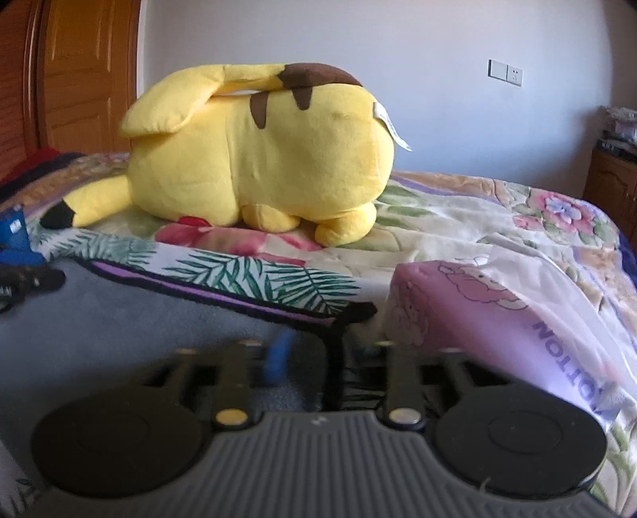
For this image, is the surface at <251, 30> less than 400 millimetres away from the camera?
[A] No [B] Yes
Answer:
[A]
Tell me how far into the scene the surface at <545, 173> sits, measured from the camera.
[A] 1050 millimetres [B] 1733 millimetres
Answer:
[A]
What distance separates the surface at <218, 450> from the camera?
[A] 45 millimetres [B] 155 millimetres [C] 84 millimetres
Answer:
[A]
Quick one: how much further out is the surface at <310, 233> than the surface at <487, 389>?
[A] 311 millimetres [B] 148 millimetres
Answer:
[A]
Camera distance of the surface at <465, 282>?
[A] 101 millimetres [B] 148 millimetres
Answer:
[B]
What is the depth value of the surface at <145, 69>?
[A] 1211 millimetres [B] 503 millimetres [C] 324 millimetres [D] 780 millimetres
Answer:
[A]
